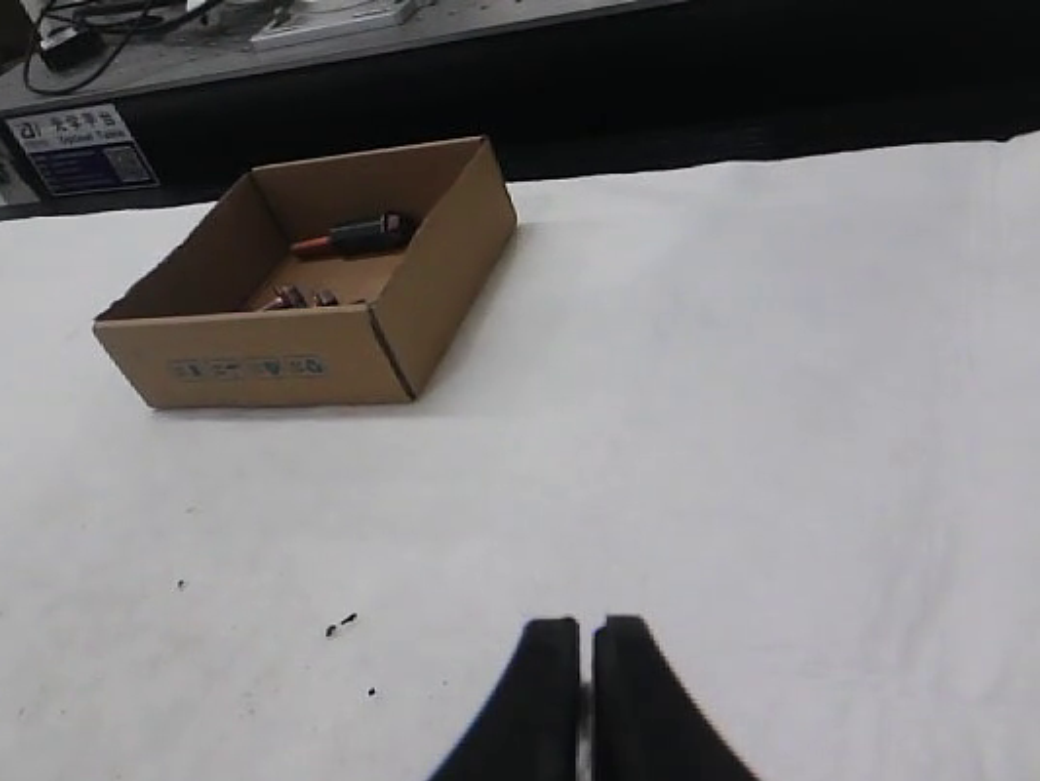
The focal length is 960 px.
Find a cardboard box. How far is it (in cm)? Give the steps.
Location: (178, 332)
Endpoints: (100, 314), (494, 262)
Size in the image = √((494 - 100)² + (314 - 262)²) = 397 px
Real size ≈ 18.5 cm
Depth = focal length · real size / size in the image = 960 · 18.5 / 397 = 44.7 cm
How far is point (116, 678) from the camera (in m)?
0.342
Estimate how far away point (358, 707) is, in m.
0.305
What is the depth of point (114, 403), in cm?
48.4
